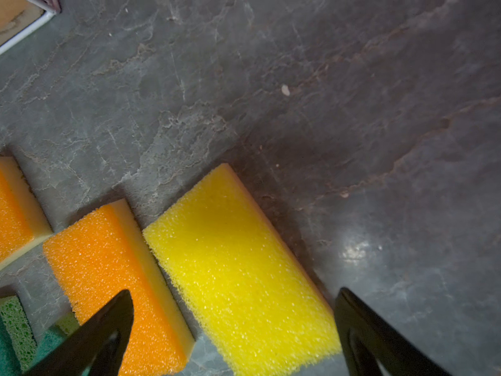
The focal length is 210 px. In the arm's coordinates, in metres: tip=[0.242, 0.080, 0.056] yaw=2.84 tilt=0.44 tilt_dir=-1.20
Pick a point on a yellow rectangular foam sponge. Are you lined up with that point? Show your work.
Yellow rectangular foam sponge: pixel (260, 308)
Where the gripper would land: (242, 268)
Error right in the image ≈ 0.010 m
Error up in the image ≈ -0.023 m
Image right, in the arm's axes = (cos(yaw), sin(yaw)) = (cos(2.84), sin(2.84)) = (-0.955, 0.297)
Image up, in the arm's axes = (-sin(yaw), cos(yaw)) = (-0.297, -0.955)
Move = error right * image right + error up * image up = 0.010 * (-0.955, 0.297) + (-0.023) * (-0.297, -0.955) = (-0.003, 0.025) m
Target = tip + move = (0.242, 0.080) + (-0.003, 0.025) = (0.239, 0.105) m
Length of the move = sqrt((-0.003)^2 + 0.025^2) = 0.025 m
Lined up (within 0.02 m)? 0.025 >= 0.02, so no
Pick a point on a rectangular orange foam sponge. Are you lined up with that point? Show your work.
Rectangular orange foam sponge: pixel (100, 257)
Where the gripper would land: (242, 268)
Error right in the image ≈ -0.100 m
Error up in the image ≈ -0.005 m (measured parallel to the ground, though from here the point appears above the landing spot)
Image right, in the arm's axes = (cos(yaw), sin(yaw)) = (cos(2.84), sin(2.84)) = (-0.955, 0.297)
Image up, in the arm's axes = (-sin(yaw), cos(yaw)) = (-0.297, -0.955)
Move = error right * image right + error up * image up = -0.100 * (-0.955, 0.297) + (-0.005) * (-0.297, -0.955) = (0.097, -0.025) m
Target = tip + move = (0.242, 0.080) + (0.097, -0.025) = (0.339, 0.055) m
Length of the move = sqrt(0.097^2 + (-0.025)^2) = 0.100 m
Lined up (within 0.02 m)? 0.100 >= 0.02, so no
